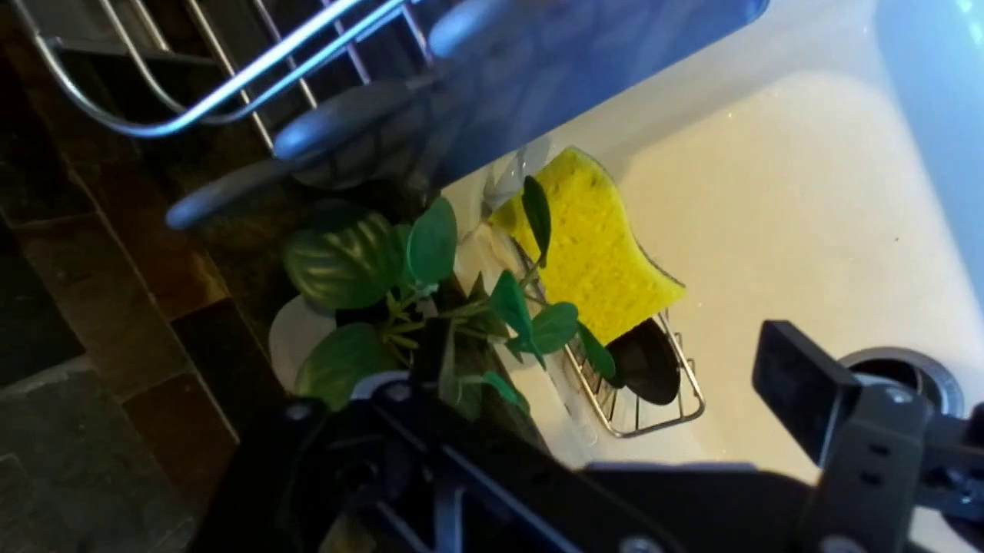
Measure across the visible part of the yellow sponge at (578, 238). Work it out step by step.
True size: about 11.3 cm
Opposite edges: (536, 175), (637, 324)
Apparent size = sqrt((637 - 536)^2 + (324 - 175)^2) = 180 px
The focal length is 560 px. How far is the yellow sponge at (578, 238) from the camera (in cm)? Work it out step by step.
Depth = focal length * true size / apparent size = 560 * 11.3 / 180 = 35.2 cm
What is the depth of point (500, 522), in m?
0.082
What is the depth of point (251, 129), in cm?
33.3
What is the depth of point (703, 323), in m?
0.516
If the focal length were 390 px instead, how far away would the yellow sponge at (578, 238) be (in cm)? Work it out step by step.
Depth = focal length * true size / apparent size = 390 * 11.3 / 180 = 24.5 cm
